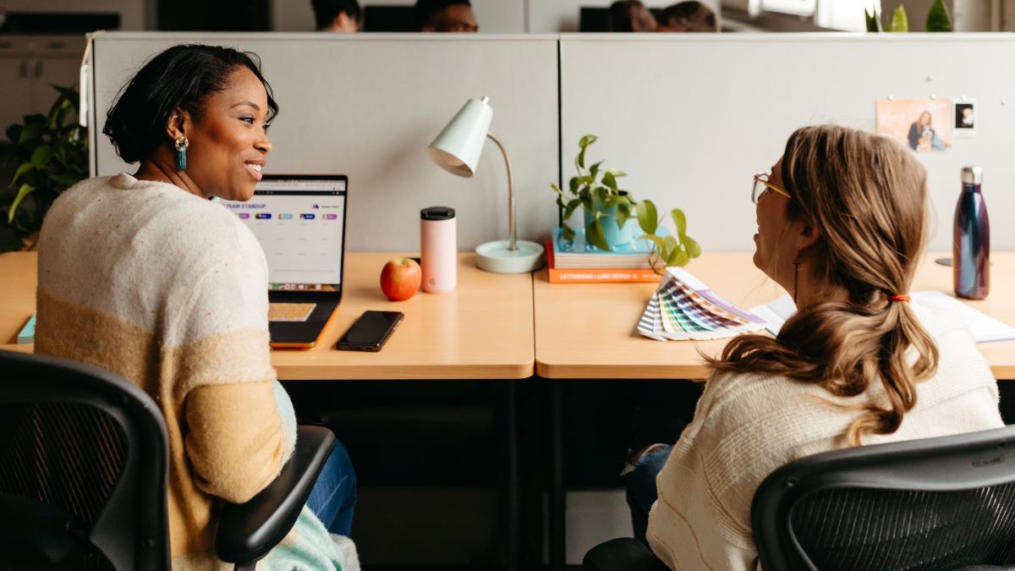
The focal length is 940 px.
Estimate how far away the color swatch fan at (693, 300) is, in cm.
163.6
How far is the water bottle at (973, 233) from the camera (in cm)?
175.9
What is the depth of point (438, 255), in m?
1.85
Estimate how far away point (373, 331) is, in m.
1.59
